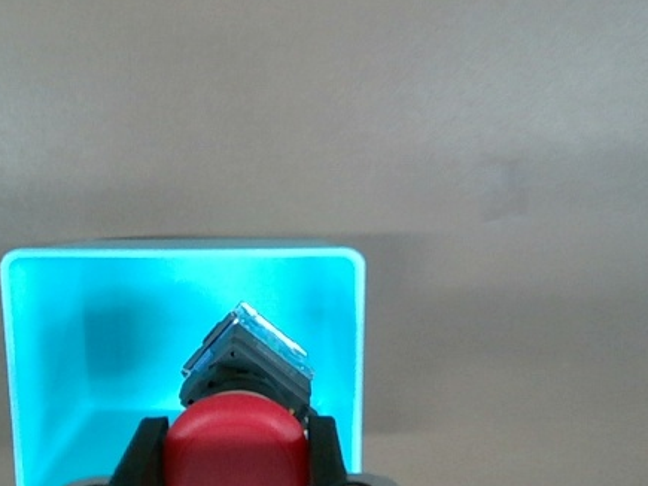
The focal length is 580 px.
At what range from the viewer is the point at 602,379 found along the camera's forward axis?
32.3 cm

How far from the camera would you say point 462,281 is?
1.003ft

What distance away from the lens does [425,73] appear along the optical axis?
0.939ft

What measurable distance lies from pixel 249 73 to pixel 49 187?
0.373 ft

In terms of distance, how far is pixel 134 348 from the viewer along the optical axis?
11.44 inches

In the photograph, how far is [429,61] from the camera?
0.937 ft

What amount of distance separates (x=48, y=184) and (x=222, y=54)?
0.352 ft

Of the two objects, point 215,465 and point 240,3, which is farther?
point 240,3

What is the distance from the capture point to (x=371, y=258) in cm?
29.9

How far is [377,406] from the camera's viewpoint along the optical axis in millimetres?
312

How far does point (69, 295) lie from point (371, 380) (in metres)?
0.159

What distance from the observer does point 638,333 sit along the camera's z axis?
12.63 inches

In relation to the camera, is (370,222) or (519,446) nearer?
(370,222)

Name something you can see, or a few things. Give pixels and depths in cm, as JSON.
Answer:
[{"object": "red button", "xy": [237, 468], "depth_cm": 13.9}]

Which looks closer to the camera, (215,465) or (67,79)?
(215,465)

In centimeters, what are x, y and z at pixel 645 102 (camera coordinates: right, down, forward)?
(16.0, -7.1, 30.0)

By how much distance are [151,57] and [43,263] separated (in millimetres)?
110

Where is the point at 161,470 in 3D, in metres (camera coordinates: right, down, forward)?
(-0.042, 0.058, 0.146)
